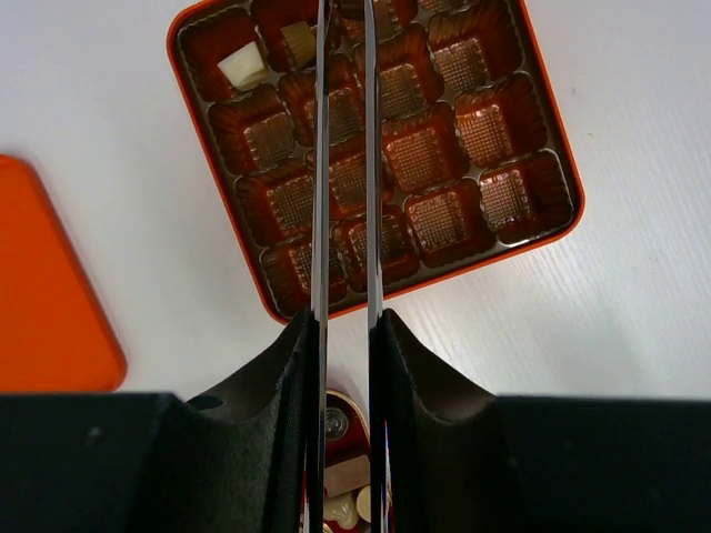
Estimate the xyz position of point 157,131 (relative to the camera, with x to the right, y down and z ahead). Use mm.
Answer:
(-135, -93, 293)

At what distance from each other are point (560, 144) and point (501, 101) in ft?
0.172

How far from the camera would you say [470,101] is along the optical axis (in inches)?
9.99

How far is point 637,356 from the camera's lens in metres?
0.287

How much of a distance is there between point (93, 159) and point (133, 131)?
3.5 centimetres

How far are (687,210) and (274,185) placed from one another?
259 mm

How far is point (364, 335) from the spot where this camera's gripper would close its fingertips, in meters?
0.153

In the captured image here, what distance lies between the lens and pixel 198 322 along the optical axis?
0.307 m

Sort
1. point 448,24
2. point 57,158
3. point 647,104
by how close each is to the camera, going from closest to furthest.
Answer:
point 448,24 < point 647,104 < point 57,158

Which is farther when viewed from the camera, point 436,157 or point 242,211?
point 436,157

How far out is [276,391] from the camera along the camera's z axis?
0.265 ft

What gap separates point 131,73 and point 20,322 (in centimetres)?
19.6

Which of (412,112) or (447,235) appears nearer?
(412,112)

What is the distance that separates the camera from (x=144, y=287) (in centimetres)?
30.7

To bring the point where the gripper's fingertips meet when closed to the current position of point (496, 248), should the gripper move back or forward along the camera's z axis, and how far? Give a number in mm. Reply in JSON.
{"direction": "forward", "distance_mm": 85}

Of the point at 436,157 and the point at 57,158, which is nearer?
the point at 436,157

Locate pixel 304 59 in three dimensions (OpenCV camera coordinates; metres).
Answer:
(-0.029, -0.117, 0.243)

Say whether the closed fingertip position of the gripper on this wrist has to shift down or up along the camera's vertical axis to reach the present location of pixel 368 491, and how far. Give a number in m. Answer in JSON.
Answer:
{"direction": "down", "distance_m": 0.132}

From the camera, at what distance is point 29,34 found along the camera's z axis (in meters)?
0.292

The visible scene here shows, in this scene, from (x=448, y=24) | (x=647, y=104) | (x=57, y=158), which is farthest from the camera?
(x=57, y=158)

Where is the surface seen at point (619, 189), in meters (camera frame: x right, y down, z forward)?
(0.167, -0.051, 0.275)

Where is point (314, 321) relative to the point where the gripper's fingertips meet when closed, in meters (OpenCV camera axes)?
(-0.009, -0.002, -0.016)

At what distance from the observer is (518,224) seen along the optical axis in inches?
10.75

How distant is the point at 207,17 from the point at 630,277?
11.72 inches

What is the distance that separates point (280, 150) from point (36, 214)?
0.609 ft

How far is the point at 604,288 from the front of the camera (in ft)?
0.930

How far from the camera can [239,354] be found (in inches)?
12.13
